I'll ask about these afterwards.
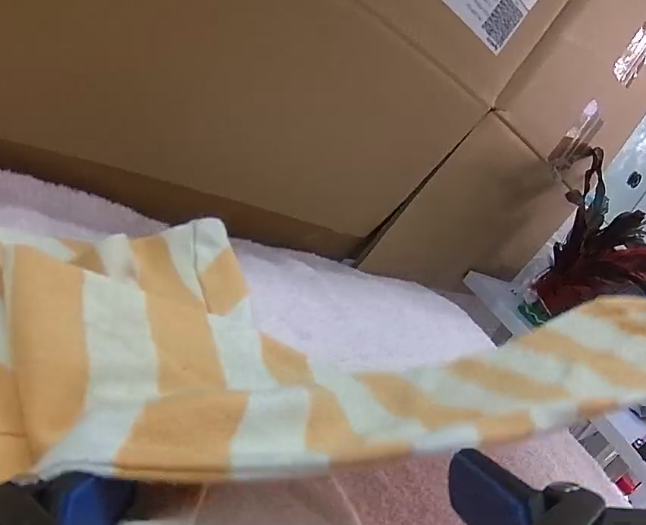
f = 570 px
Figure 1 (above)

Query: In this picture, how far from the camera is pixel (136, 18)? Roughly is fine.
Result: Approx. 23 cm.
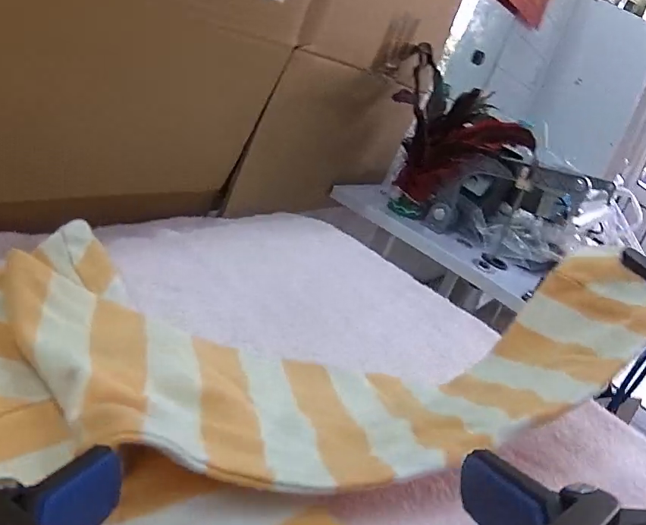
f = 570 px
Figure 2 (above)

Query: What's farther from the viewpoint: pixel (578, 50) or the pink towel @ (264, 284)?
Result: Pixel (578, 50).
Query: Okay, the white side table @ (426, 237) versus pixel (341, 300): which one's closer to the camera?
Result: Pixel (341, 300).
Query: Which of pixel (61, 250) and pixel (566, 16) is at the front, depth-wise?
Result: Pixel (61, 250).
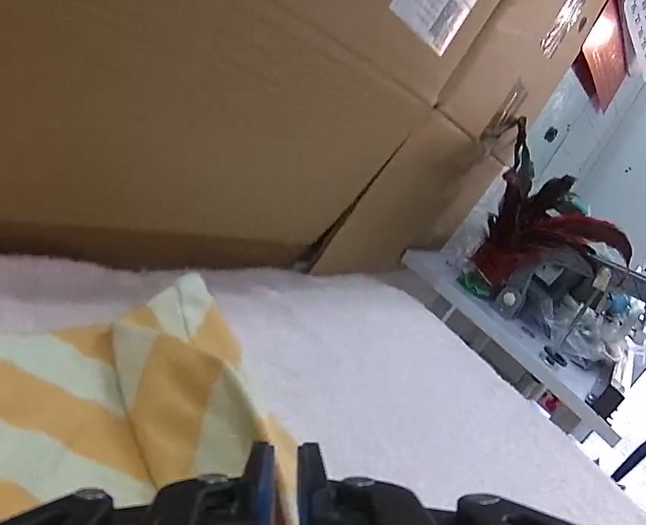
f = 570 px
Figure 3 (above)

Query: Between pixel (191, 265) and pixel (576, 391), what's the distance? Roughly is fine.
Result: Approx. 39 cm.
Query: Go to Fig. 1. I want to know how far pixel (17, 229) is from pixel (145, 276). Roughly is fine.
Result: Approx. 6 cm.
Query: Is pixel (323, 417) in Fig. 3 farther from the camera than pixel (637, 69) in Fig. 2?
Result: No.
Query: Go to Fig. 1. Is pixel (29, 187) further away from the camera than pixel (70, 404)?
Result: Yes.
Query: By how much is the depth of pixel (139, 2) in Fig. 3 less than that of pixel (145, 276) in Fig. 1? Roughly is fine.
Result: 3 cm.
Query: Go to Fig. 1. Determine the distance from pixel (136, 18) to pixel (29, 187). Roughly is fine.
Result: Approx. 10 cm.
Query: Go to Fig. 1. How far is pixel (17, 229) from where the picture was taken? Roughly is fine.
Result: Approx. 22 cm.
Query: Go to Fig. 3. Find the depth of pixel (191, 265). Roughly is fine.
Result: Approx. 35 cm.
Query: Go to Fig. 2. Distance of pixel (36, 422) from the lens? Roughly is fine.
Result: Approx. 20 cm.
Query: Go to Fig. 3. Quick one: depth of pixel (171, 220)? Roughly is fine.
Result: Approx. 30 cm.
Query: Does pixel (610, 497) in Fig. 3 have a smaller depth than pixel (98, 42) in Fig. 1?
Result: No.
